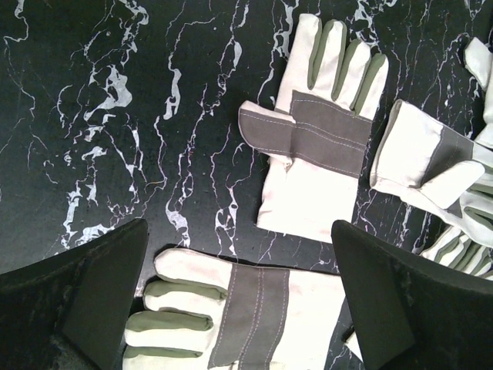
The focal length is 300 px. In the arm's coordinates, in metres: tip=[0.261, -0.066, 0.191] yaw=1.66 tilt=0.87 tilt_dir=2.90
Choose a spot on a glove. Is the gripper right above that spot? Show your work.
Glove: at (313, 135)
Going straight down, the gripper lands at: (179, 194)
Error right in the image: about 0.151 m
Error up in the image: about 0.067 m
Image right, in the arm's axes = (cos(yaw), sin(yaw)) = (cos(1.66), sin(1.66)) = (-0.089, 0.996)
Image up, in the arm's axes = (-sin(yaw), cos(yaw)) = (-0.996, -0.089)
Move = error right * image right + error up * image up = 0.151 * (-0.089, 0.996) + 0.067 * (-0.996, -0.089) = (-0.080, 0.144) m
New position = tip + move = (0.261, -0.066) + (-0.080, 0.144) = (0.181, 0.078) m
Length of the move = sqrt((-0.080)^2 + 0.144^2) = 0.165 m
Lined up (within 0.02 m)? 0.165 >= 0.02, so no
